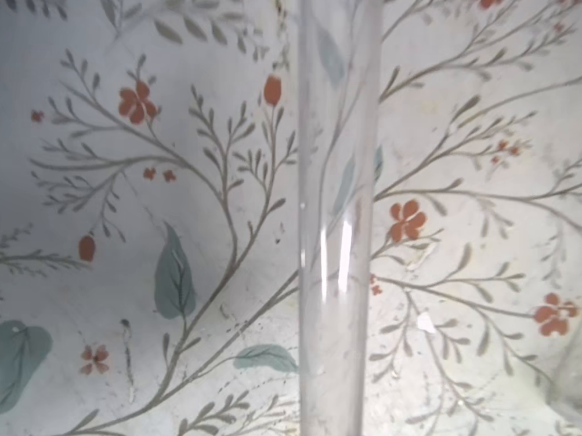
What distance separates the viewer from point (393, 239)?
15.0 cm

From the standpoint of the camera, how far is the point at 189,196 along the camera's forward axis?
0.483 ft

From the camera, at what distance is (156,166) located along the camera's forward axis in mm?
147

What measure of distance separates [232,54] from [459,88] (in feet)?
0.285

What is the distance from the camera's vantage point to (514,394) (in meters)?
0.152

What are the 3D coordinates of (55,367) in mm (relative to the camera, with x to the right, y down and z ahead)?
(-83, 50, 146)

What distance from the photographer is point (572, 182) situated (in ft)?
0.502

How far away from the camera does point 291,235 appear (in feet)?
0.488

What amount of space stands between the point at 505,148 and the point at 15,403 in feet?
0.670

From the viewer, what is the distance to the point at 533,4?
0.152 meters

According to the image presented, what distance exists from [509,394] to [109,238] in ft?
0.551

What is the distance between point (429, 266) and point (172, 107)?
4.40 inches

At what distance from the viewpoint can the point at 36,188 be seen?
145 millimetres

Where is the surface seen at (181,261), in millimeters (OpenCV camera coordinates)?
(-39, 15, 147)

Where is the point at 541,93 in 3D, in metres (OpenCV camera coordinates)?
(0.102, -0.047, 0.153)

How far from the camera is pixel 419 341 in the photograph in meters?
0.151

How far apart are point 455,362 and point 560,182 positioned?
8.2 cm

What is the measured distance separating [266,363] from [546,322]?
11.7 centimetres
